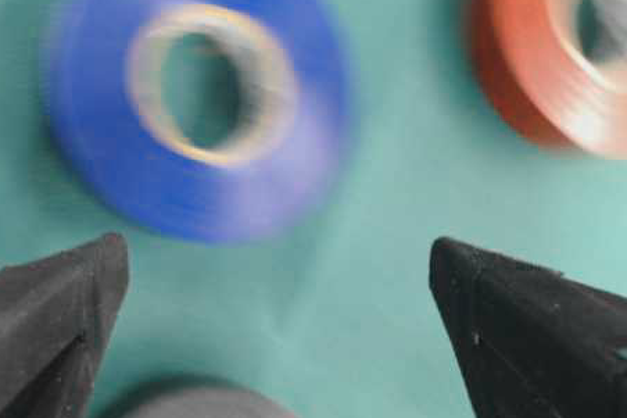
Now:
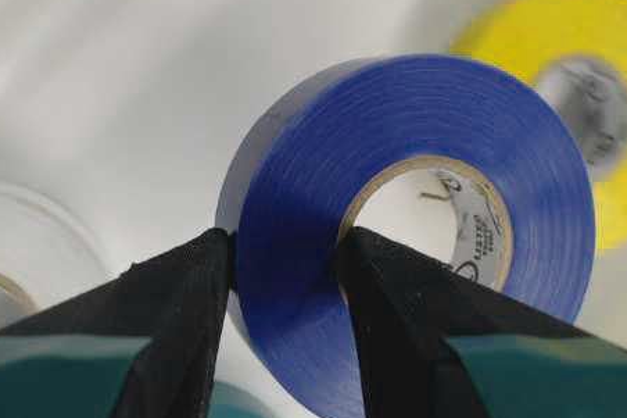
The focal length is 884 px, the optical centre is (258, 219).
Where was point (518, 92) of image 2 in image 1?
moved
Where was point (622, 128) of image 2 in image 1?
out of view
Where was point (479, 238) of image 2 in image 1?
moved
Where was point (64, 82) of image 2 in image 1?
out of view
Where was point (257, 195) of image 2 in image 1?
moved
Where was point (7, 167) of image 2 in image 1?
out of view
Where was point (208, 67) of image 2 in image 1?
out of view
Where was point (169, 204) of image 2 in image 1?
out of view
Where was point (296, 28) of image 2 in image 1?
out of view
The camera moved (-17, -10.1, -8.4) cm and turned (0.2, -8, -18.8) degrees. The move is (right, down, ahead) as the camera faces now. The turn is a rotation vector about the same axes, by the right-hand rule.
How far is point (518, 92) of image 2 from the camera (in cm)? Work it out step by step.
In image 1: it moved, so can't triangulate
Estimated depth ≈ 14.1 cm
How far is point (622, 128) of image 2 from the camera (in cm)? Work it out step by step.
In image 1: out of view, so can't triangulate
Estimated depth ≈ 25.4 cm
